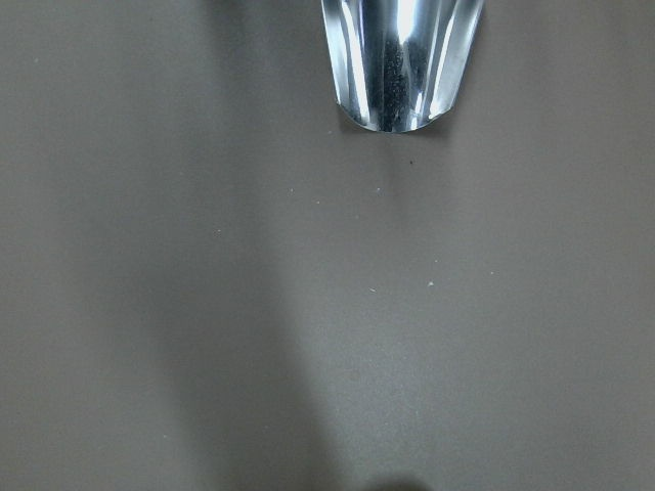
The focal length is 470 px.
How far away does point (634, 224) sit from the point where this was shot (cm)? 30.5cm
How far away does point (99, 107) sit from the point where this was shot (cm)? 30.6cm
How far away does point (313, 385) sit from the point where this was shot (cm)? 32.0cm
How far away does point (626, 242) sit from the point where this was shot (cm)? 30.6cm
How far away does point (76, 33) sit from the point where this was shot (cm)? 30.2cm
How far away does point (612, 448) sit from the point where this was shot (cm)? 31.8cm
